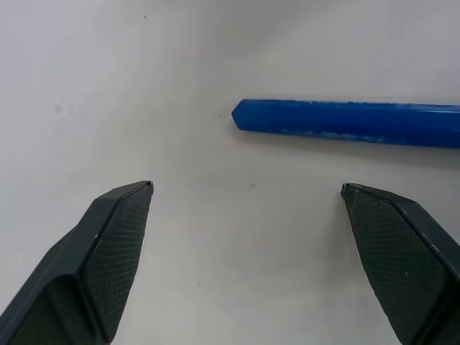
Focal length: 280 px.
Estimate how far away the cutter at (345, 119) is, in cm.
10.1
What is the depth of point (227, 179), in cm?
11.6
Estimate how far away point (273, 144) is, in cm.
11.4
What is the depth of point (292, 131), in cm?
11.0
